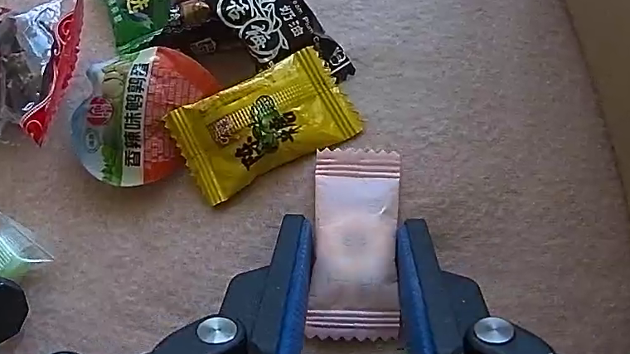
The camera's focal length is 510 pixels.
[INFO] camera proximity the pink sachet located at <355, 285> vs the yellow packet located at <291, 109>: The pink sachet
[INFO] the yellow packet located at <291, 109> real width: 0.9 inches
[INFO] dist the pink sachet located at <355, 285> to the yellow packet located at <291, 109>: 1.9 inches
